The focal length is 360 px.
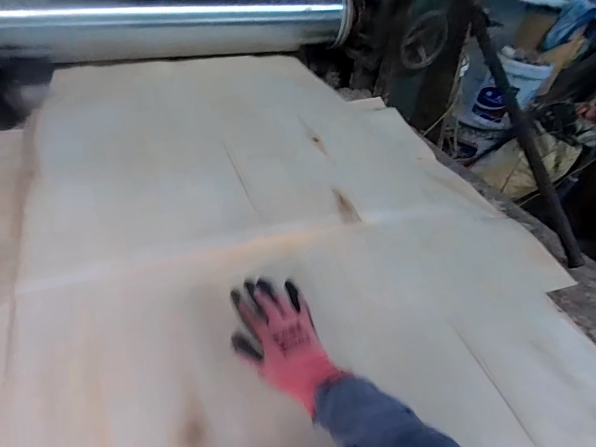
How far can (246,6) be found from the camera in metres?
1.147

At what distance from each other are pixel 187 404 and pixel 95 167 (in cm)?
53.3

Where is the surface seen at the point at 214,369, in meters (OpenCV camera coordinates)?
(-0.107, 0.186, 0.446)

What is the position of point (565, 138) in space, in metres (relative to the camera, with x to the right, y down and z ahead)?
(1.306, -0.416, 1.939)

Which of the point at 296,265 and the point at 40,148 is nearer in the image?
the point at 296,265

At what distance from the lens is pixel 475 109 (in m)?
2.326

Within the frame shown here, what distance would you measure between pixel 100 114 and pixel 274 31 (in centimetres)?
64.0

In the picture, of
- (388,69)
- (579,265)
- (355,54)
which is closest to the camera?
(579,265)

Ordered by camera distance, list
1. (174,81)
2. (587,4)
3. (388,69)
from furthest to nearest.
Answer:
(587,4)
(388,69)
(174,81)

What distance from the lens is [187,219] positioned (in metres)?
0.700

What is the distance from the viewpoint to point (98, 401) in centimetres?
41.9

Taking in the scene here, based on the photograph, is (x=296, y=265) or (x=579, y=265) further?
(x=579, y=265)

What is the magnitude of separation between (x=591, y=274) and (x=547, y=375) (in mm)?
369

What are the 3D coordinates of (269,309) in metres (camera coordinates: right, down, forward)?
(-0.037, 0.108, 0.451)

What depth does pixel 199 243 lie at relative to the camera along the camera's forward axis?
0.662 metres

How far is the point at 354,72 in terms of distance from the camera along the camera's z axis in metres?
1.504

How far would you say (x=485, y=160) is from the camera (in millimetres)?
2362

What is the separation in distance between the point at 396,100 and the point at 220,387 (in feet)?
3.882

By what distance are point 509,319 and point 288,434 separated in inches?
16.29

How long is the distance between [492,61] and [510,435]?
224.0 centimetres

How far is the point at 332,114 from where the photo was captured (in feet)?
3.149

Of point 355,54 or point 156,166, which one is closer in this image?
point 156,166

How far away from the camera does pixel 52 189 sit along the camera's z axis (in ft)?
2.116
